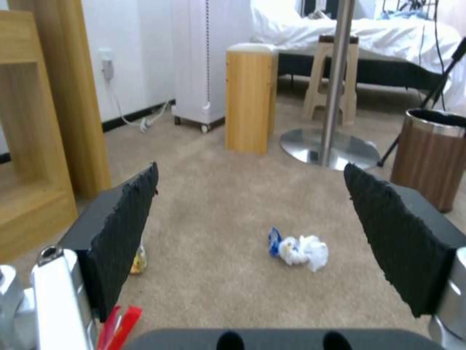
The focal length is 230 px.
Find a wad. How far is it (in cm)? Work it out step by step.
Pixel: (301, 248)
Edges: (269, 241), (328, 257)
Size in pixels = √((328 - 269)² + (257 - 241)²) = 61 px
True size ≈ 17.7 cm
Depth = focal length × true size / size in pixels = 230 × 17.7 / 61 = 66.7 cm
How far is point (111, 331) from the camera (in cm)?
50.3
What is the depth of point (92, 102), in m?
0.79
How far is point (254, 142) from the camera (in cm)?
133.9
